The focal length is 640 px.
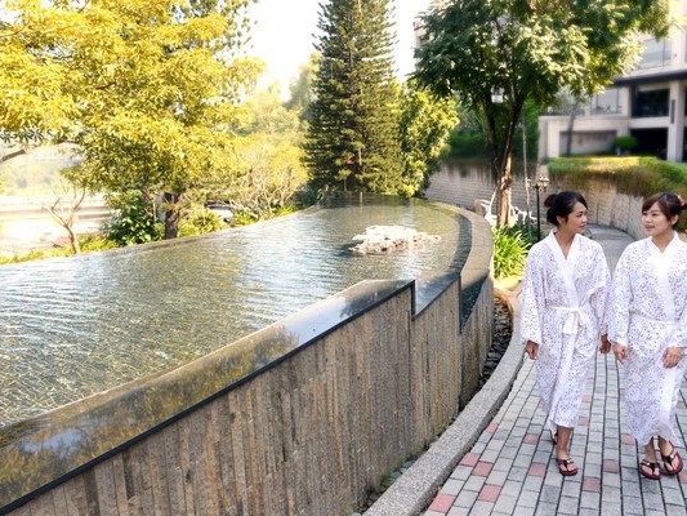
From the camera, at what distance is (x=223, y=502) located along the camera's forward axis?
221 centimetres

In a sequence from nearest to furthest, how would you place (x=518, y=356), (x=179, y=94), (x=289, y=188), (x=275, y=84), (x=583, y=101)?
(x=518, y=356), (x=179, y=94), (x=583, y=101), (x=289, y=188), (x=275, y=84)

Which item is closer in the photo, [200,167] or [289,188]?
[200,167]

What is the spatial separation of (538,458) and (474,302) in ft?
5.74

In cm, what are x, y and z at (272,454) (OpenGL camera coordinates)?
(-27, -76, -248)

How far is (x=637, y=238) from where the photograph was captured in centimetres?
1795

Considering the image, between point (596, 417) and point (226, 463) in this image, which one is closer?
point (226, 463)

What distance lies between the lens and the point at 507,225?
17154 mm

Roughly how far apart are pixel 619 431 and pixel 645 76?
1328 inches

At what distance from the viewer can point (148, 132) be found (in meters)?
11.3

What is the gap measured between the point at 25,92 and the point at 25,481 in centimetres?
825

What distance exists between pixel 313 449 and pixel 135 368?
2396mm

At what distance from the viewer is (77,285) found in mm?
7273

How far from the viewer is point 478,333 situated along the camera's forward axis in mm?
5580

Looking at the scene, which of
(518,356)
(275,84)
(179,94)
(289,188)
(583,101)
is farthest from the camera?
(275,84)

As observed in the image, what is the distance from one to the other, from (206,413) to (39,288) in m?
5.82

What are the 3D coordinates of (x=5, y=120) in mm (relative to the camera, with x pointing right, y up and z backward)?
(-4523, 1839, -8671)

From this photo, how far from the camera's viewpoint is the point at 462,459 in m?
3.72

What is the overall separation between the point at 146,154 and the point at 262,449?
34.9ft

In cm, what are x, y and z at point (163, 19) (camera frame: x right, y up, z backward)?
(-425, 561, -1520)

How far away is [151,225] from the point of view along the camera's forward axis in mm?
21333

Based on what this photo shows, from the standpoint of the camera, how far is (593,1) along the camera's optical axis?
604 inches

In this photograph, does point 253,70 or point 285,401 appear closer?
point 285,401
